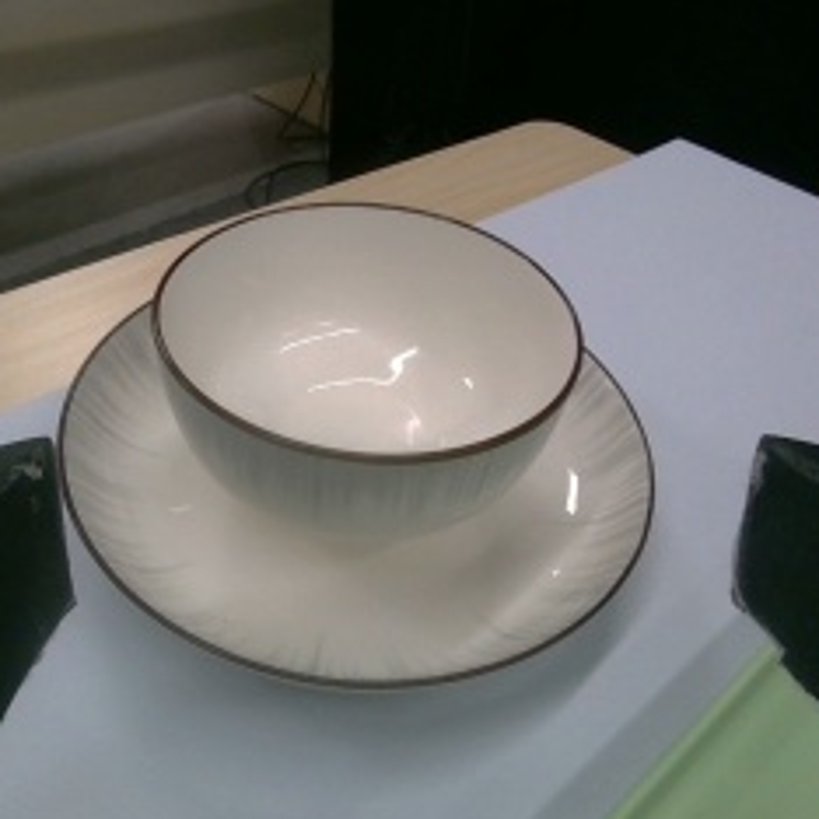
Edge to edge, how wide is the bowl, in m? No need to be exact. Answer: Best guess: 0.10 m.
